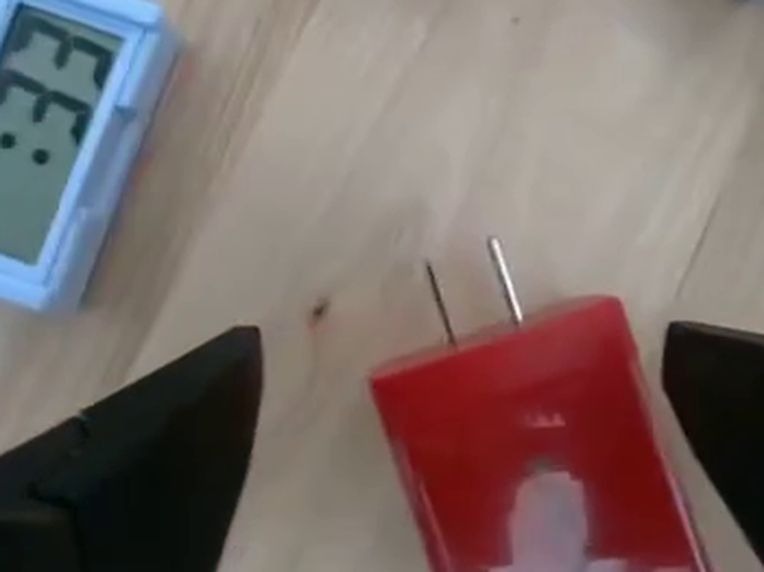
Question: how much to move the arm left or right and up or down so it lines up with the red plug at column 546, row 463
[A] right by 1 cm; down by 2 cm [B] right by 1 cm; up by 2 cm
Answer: A

